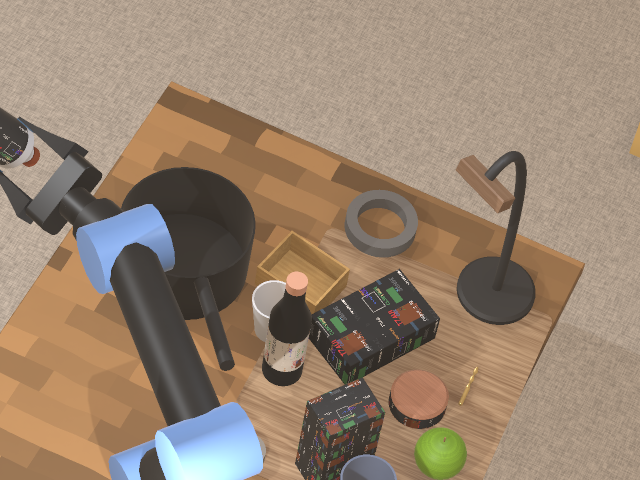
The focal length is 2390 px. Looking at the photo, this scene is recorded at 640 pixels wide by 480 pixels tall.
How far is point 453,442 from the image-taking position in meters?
3.39

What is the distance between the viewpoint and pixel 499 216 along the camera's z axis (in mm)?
4669

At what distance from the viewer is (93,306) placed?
139.34 inches

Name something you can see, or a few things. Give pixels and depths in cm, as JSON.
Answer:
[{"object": "tray", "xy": [308, 262], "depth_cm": 362.0}, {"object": "pot", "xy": [202, 242], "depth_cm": 362.1}]

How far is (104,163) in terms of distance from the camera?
4642 mm

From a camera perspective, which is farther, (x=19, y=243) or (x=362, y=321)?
(x=19, y=243)

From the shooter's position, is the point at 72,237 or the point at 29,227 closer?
the point at 72,237

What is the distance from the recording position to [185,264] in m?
3.60

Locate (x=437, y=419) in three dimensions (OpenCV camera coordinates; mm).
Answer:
(170, 260, 3465)

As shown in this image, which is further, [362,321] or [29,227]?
[29,227]

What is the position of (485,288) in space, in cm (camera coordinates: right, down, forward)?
(25.0, 7.3, 360.8)

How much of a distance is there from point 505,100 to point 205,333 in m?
1.48

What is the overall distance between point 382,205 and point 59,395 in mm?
600

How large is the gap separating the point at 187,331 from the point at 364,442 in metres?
0.40

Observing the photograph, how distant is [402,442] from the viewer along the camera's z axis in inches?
136.15

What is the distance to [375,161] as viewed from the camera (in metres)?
4.71

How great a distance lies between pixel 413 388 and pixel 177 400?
618 mm

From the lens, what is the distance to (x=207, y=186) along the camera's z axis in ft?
11.77
